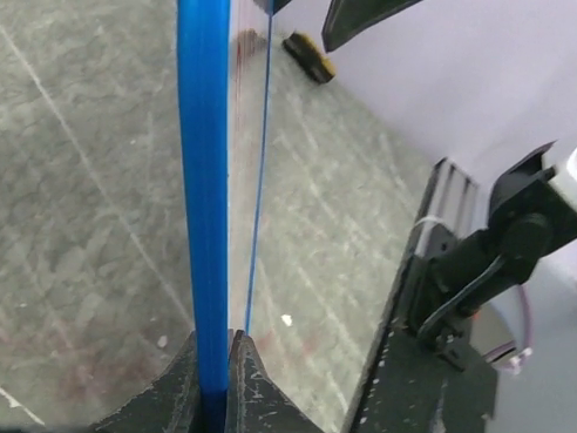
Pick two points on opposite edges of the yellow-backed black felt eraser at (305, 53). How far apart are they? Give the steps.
Real size ~ 7.3 cm
Opposite edges: (291, 36), (329, 80)
Size in the image = sqrt((329 - 291)**2 + (80 - 36)**2) = 58 px
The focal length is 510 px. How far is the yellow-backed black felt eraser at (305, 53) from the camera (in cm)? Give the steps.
Distance = focal length * real size / size in the image = 510 * 7.3 / 58 = 64.2 cm
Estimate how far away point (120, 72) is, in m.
0.434
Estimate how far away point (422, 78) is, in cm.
67.5
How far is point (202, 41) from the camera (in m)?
0.055
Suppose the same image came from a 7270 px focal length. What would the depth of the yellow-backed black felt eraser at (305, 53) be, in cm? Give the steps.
Distance = focal length * real size / size in the image = 7270 * 7.3 / 58 = 915.0 cm
